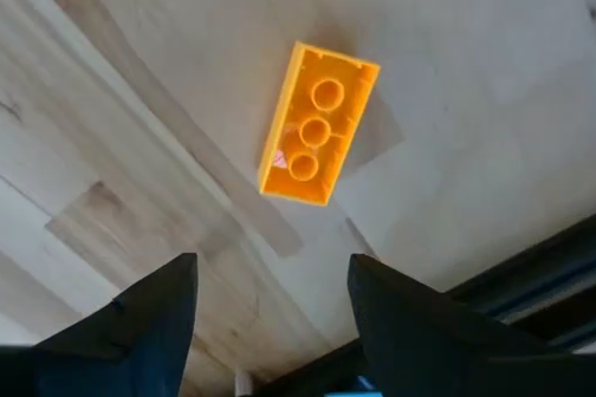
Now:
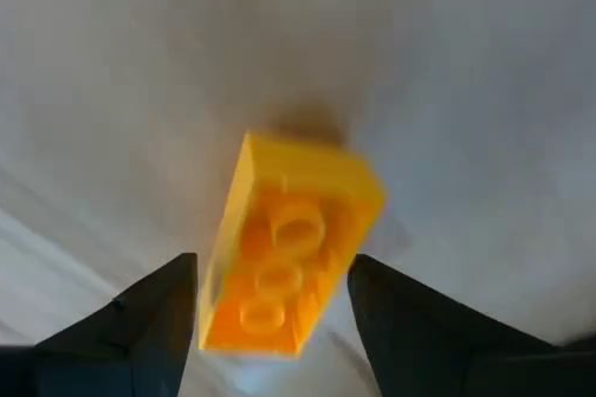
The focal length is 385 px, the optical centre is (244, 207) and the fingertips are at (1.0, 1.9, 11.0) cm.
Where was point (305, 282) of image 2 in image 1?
[331, 140]
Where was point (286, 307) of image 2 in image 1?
[319, 159]
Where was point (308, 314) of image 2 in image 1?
[333, 167]
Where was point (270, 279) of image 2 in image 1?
[308, 132]
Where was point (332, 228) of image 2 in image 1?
[349, 94]
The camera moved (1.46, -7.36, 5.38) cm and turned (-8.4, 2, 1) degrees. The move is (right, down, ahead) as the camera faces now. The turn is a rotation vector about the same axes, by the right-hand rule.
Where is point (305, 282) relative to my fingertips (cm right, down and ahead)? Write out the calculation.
Match in image 1: (331, 140)
Lens distortion: small
With the camera's turn undone = (331, 140) rotated by (8.4, -2, -1) degrees = (318, 79)
Disparity in y = 79 − 282 = -203 px
Pixels from centre = 79 − 207 = -128 px
Depth = (focal length × move down − pixels from centre × move ahead) / disparity = (385 × (-7.36) − (-128) × 5.38) / (-203) = (-2833.6 − (-688.64)) / (-203) = -2144.96 / (-203) = 10.6 cm
Right of the camera = (x − centre x) × depth / focal length = (305 − 244) × 10.6 / 385 = 1.7 cm
Down from the camera = (y − centre y) × depth / focal length = (282 − 207) × 10.6 / 385 = 2.1 cm
From the fingertips = (right, down, depth) − fingertips = (1.7, 2.1, 10.6) − (1.0, 1.9, 11.0) = (0.7, 0.2, -0.4) cm
If I closed now, would that point be between the fingertips? yes
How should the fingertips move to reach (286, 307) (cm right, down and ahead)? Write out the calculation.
Match in image 1: (319, 159)
Lens distortion: small
With the camera's turn undone = (319, 159) rotated by (8.4, -2, -1) degrees = (306, 99)
Disparity in y = 99 − 307 = -208 px
Pixels from centre = 99 − 207 = -108 px
Depth = (focal length × move down − pixels from centre × move ahead) / disparity = (385 × (-7.36) − (-108) × 5.38) / (-208) = (-2833.6 − (-581.04)) / (-208) = -2252.56 / (-208) = 10.8 cm
Right of the camera = (x − centre x) × depth / focal length = (286 − 244) × 10.8 / 385 = 1.2 cm
Down from the camera = (y − centre y) × depth / focal length = (307 − 207) × 10.8 / 385 = 2.8 cm
From the fingertips = (right, down, depth) − fingertips = (1.2, 2.8, 10.8) − (1.0, 1.9, 11.0) = (0.2, 0.9, -0.2) cm
If I closed now, would that point be between the fingertips? yes
